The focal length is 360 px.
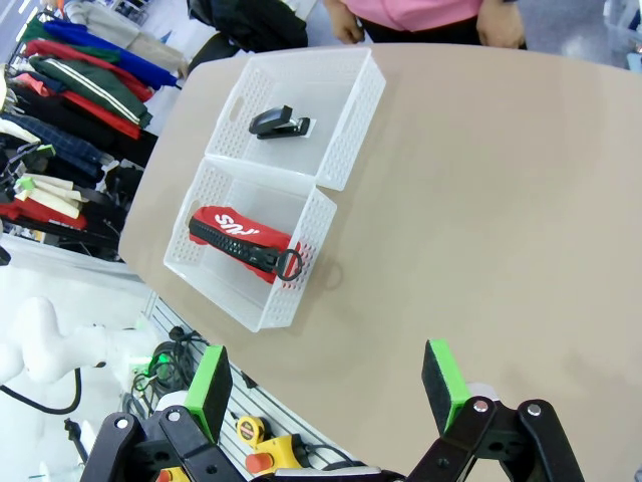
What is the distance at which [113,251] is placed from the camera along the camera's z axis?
254.7 centimetres

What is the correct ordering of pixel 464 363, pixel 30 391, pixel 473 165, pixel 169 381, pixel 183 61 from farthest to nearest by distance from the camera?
1. pixel 183 61
2. pixel 30 391
3. pixel 169 381
4. pixel 473 165
5. pixel 464 363

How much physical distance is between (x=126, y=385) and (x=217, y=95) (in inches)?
31.79

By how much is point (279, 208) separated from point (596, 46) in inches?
60.56

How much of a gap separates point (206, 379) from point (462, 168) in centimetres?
40.6

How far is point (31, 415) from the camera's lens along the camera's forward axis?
1.441 metres

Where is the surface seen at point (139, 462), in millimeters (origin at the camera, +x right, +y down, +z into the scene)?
(-52, 62, 83)

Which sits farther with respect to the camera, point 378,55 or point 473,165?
point 378,55

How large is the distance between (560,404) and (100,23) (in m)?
3.521

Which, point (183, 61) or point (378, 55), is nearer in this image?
point (378, 55)

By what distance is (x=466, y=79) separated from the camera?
1.458 feet

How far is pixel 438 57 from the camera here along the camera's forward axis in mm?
479

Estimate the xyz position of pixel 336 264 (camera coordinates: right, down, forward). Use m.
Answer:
(0.021, 0.025, 0.504)

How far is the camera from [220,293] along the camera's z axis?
563mm

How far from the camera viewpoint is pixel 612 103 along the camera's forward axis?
0.319m

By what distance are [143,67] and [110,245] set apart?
1.310m

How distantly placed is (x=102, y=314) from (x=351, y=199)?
74.84 inches

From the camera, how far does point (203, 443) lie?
0.081 meters

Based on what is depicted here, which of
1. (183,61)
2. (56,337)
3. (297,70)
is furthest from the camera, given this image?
(183,61)

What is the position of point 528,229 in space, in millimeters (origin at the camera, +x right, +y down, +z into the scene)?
(231, -19, 364)

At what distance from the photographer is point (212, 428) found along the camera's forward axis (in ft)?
0.335

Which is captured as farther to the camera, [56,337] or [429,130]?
[56,337]

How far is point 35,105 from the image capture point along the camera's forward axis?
127.4 cm
